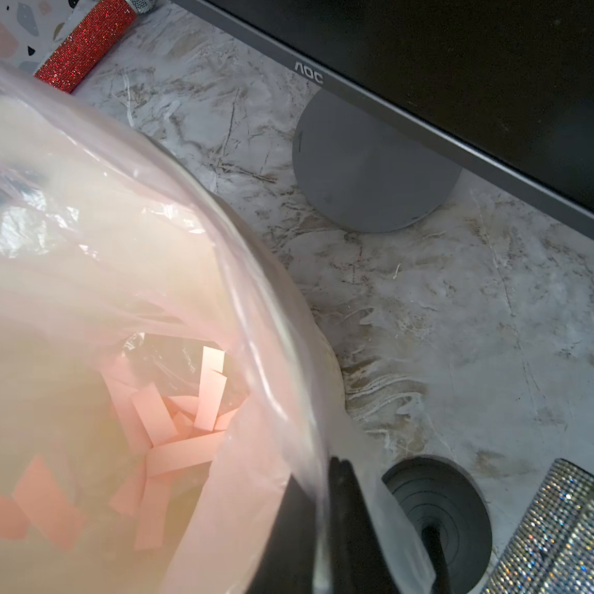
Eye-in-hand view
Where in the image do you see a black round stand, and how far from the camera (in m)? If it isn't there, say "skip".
(435, 506), 0.333 m
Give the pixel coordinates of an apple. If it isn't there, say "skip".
skip
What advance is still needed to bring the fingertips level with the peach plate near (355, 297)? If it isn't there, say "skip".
skip
